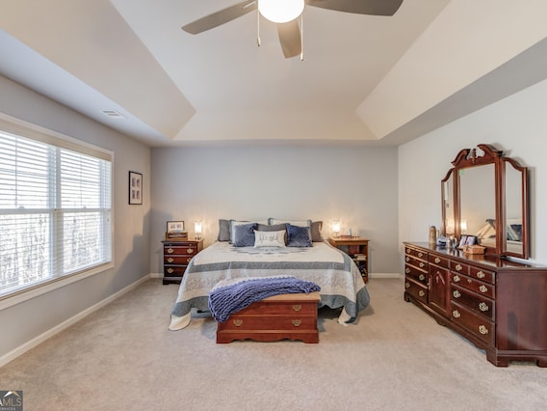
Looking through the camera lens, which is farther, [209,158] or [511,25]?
[209,158]

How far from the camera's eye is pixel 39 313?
2.73 m

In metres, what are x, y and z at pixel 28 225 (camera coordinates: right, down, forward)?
(-2.31, 0.19, 2.66)

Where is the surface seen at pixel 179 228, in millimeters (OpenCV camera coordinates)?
(-1711, 412, 5172)

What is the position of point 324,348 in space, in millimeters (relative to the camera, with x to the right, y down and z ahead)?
(465, 1317, 2636)

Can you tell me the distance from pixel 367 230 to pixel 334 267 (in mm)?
2302

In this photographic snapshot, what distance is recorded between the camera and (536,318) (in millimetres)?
2372

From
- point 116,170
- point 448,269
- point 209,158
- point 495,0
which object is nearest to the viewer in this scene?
point 495,0

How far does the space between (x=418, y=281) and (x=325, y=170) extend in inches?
99.0

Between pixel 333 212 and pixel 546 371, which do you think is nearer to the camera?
pixel 546 371

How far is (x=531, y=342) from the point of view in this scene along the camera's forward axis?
2.37m

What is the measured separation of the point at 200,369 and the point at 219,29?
287cm

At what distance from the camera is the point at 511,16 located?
6.44ft

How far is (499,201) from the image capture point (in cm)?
290

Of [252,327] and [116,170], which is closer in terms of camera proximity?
[252,327]

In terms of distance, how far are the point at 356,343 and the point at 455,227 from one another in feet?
6.63

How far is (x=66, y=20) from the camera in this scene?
201 cm

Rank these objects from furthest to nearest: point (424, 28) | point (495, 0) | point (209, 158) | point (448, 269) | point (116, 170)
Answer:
1. point (209, 158)
2. point (116, 170)
3. point (448, 269)
4. point (424, 28)
5. point (495, 0)

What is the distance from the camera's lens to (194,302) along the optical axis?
3197mm

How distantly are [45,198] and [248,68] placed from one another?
99.4 inches

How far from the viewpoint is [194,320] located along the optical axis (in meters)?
3.27

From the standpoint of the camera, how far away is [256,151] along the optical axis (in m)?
5.37

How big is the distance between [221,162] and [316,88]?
94.4 inches
